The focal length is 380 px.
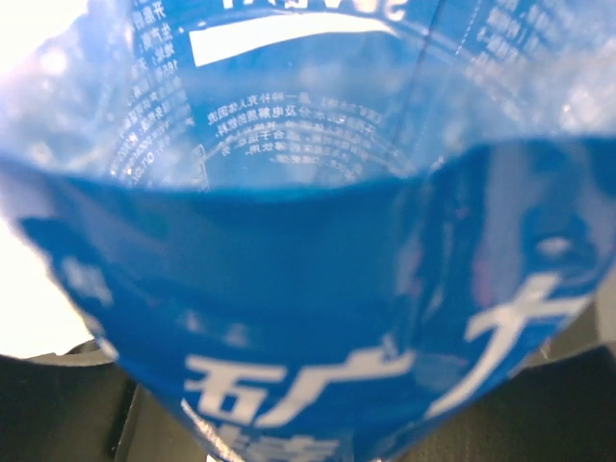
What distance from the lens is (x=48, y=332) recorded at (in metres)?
0.263
